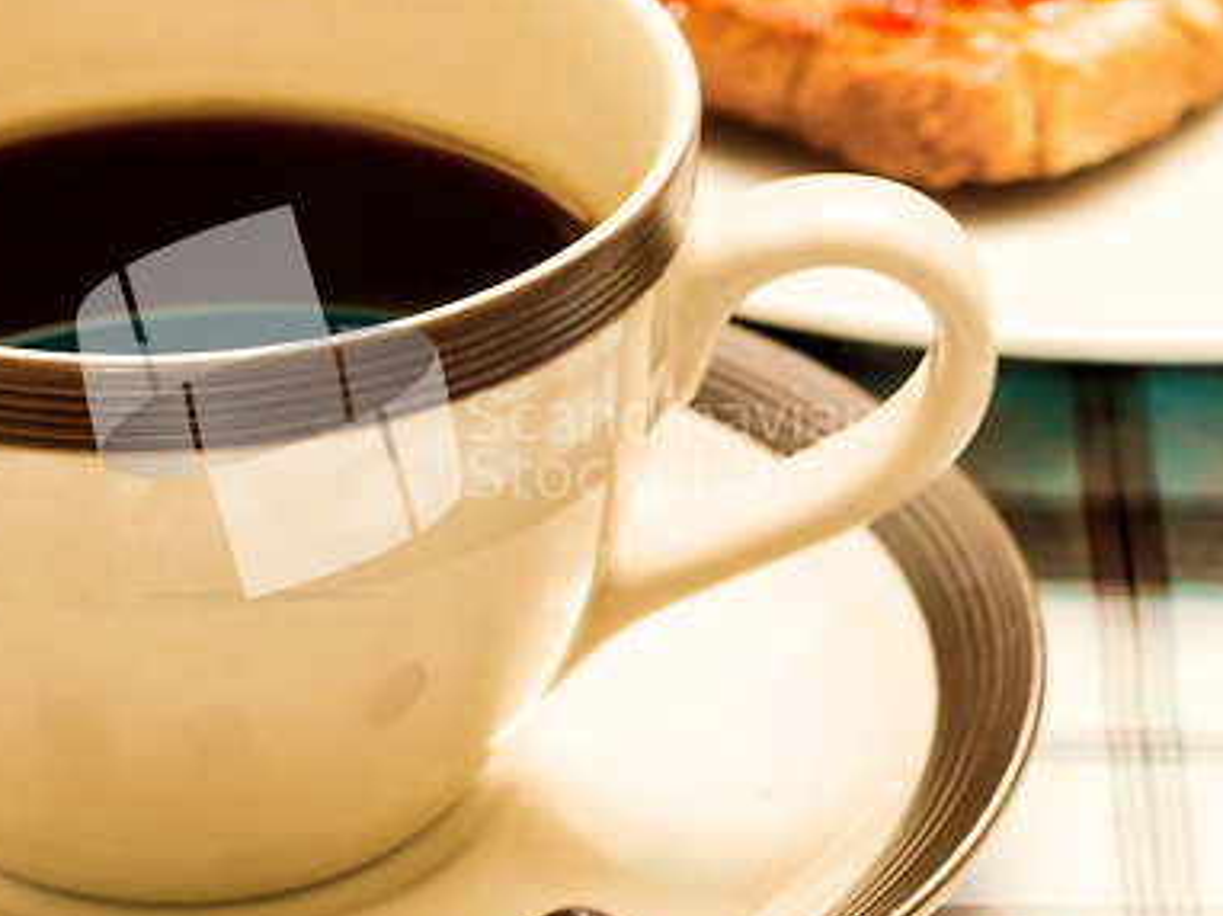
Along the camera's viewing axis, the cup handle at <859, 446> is 25 cm out.
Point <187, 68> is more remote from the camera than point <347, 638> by 5 cm.
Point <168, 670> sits 23 cm from the camera.
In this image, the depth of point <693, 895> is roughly 25 cm.
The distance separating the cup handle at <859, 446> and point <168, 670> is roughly 6 cm.
